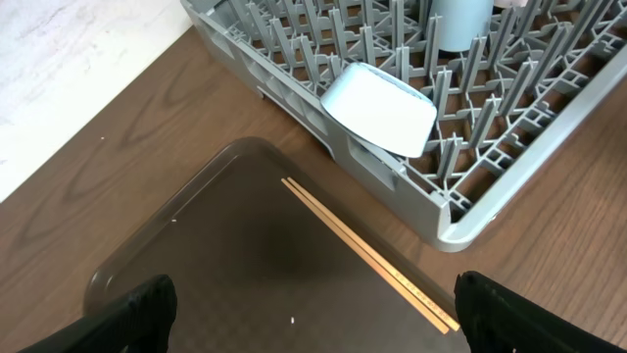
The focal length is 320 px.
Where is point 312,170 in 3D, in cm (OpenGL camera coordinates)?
(-0.5, 0.8, -39.7)

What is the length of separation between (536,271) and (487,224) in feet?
0.209

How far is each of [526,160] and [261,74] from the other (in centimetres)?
31.0

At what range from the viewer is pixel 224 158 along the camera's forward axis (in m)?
0.429

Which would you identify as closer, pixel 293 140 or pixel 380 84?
pixel 380 84

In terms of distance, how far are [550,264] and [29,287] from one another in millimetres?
620

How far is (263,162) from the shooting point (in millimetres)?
414

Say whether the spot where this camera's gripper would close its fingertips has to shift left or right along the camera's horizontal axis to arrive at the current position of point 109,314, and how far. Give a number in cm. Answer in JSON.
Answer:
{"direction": "left", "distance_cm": 4.3}

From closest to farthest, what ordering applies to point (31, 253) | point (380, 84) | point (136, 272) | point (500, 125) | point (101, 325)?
point (101, 325)
point (380, 84)
point (500, 125)
point (136, 272)
point (31, 253)

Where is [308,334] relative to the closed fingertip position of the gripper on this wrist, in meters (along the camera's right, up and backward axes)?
(-0.007, -0.124, -0.222)

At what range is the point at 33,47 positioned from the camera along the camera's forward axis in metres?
0.433

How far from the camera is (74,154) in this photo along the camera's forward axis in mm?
507

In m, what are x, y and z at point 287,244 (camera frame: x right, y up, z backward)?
(-0.032, -0.077, -0.361)

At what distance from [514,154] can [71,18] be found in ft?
1.977

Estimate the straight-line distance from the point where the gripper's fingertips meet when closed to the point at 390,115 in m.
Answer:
0.211

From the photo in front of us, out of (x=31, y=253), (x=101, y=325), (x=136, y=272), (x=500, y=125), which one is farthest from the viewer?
(x=31, y=253)

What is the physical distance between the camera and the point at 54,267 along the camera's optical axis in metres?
0.426

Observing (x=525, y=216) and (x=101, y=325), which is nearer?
(x=101, y=325)

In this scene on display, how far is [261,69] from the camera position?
384mm

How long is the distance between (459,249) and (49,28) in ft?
1.940

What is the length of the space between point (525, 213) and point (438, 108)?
139 millimetres

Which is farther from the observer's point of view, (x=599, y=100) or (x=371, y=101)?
(x=599, y=100)

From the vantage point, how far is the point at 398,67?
1.168ft

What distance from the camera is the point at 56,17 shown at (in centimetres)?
43.3

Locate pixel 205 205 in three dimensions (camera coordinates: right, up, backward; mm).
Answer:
(-142, -37, -408)

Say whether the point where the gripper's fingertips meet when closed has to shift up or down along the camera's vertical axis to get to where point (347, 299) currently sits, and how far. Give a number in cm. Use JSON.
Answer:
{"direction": "down", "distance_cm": 9.1}

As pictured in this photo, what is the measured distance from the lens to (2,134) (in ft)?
1.501
